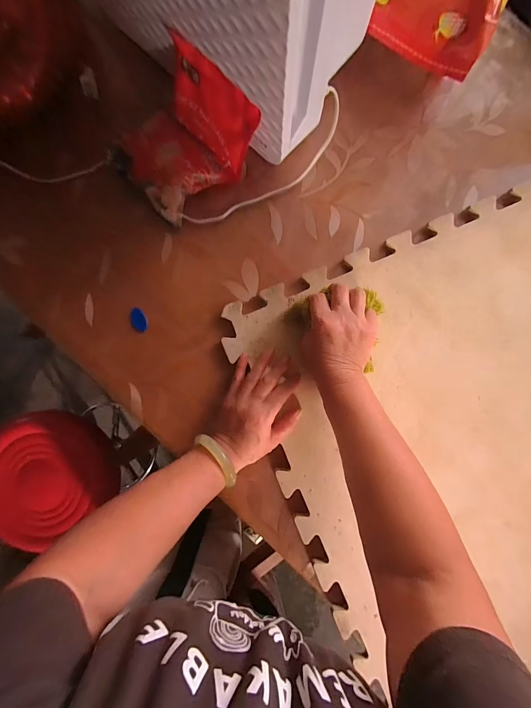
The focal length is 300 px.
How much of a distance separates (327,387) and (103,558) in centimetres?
26.5

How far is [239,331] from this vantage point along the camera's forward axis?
41.5cm

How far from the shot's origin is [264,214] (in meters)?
0.433

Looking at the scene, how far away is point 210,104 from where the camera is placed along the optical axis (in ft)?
1.253

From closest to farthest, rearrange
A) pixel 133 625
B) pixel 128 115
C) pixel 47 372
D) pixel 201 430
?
pixel 133 625 < pixel 201 430 < pixel 128 115 < pixel 47 372

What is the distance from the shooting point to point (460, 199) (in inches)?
17.10

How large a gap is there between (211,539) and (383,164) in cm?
69.1

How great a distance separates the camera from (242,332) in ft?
1.361

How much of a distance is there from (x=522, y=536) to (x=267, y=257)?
0.505m

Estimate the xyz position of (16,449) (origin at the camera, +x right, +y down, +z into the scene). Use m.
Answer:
(-0.571, 0.219, 0.701)

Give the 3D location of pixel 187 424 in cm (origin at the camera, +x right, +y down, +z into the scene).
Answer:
(-10.4, 9.3, 40.6)

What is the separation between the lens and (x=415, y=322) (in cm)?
41.3

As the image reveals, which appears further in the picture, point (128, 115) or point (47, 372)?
point (47, 372)

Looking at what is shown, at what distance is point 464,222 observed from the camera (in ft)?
1.385

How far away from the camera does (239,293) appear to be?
424mm

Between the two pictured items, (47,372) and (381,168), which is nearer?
(381,168)

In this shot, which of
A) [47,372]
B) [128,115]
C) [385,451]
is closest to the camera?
[385,451]

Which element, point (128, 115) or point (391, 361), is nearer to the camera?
point (391, 361)

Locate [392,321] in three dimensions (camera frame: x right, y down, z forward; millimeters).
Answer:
(172, -44, 413)

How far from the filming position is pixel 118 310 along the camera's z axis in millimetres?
421

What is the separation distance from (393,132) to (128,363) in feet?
1.642

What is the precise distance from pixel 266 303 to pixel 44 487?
707 mm

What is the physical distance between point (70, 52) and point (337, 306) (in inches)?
19.02
